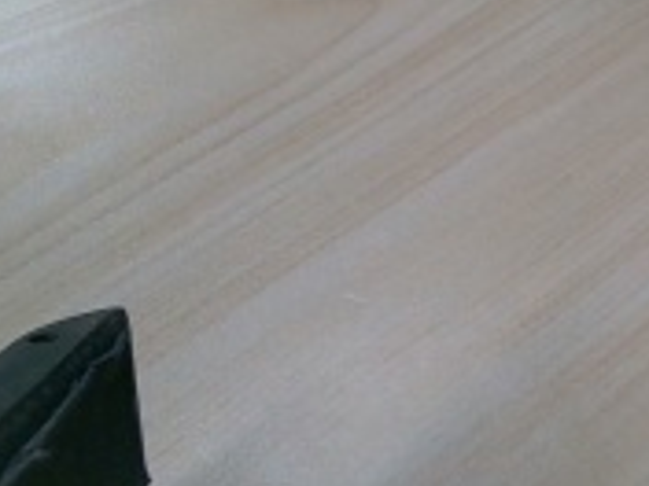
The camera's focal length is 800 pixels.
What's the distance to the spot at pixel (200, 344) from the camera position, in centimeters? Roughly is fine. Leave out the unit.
14
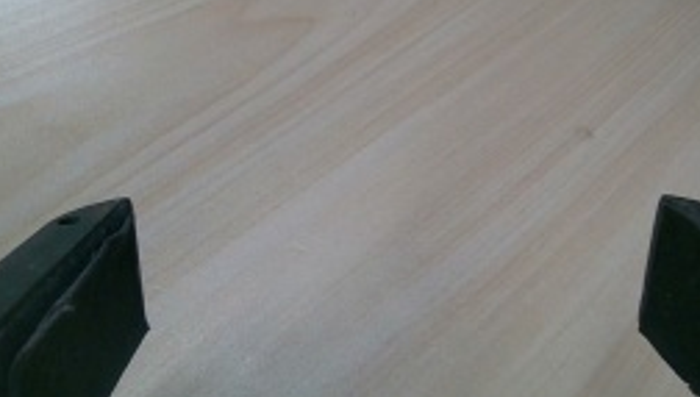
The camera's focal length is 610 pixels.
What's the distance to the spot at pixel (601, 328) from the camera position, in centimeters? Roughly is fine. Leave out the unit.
15
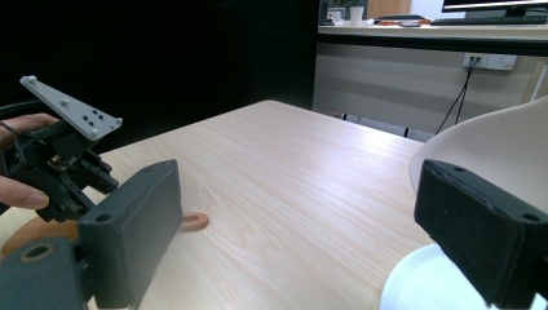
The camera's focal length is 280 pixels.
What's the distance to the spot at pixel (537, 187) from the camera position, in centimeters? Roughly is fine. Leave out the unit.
13
